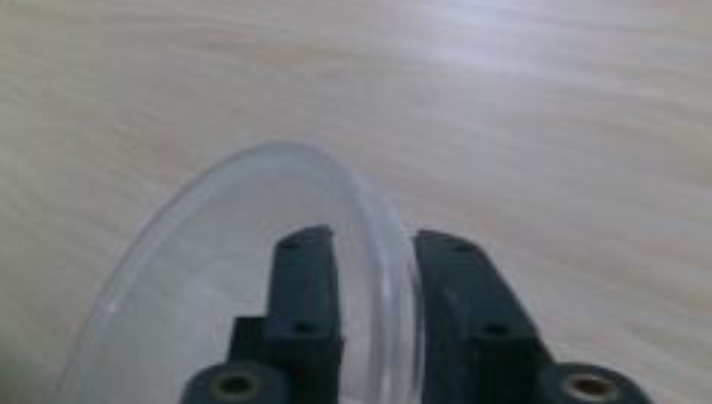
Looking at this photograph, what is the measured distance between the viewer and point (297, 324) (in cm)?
8.0

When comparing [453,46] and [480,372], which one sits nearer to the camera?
[480,372]

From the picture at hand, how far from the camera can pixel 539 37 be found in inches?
11.70

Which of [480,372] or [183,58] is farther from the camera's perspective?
[183,58]

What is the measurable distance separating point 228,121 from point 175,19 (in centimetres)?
11.6

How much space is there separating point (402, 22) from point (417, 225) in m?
0.130

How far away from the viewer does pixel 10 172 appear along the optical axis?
0.337m

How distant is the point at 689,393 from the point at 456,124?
0.445 feet

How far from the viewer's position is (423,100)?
0.951ft

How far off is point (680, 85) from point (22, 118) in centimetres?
33.5

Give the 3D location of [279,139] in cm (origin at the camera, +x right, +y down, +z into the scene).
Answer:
(-3.5, -2.8, 29.8)

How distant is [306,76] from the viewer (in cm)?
32.3

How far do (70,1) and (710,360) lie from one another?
1.438 ft

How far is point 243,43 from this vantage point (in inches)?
14.03

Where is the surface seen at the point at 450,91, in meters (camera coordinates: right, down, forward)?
(0.040, -0.048, 0.289)

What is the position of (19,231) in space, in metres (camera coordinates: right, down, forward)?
(-0.162, 0.014, 0.303)

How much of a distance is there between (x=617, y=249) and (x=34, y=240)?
249 millimetres

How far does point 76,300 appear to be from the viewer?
26.5 centimetres

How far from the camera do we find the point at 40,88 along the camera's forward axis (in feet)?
1.259

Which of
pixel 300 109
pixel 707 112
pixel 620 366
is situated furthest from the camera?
pixel 300 109

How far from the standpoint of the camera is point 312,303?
0.085 m

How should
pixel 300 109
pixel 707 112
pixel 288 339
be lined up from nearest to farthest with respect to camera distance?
1. pixel 288 339
2. pixel 707 112
3. pixel 300 109
